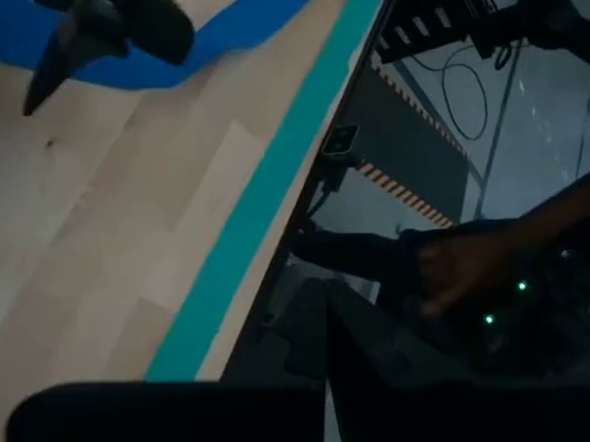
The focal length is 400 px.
Operator: Not the pixel distance, the real one: how far is the point at x=204, y=371 from the point at x=192, y=280 in centimetres? A rough figure will do.
Robot: About 9 centimeters.
Operator: Which one's nearer, the point at x=177, y=139 or the point at x=342, y=57?
Robot: The point at x=177, y=139, by the look of it.
Operator: Figure out the depth difference between the point at x=192, y=280 and the closer point at x=165, y=21
[centimetres] A rough figure will do.
Robot: About 16 centimeters further away.
Operator: camera to the point at x=509, y=177 distance pls
[centimetres] A rough figure will do.
Robot: Somewhere near 269 centimeters.
Operator: Depth estimate for the point at x=380, y=224, please. [centimetres] A rough figure will do.
Robot: It's roughly 173 centimeters from the lens.
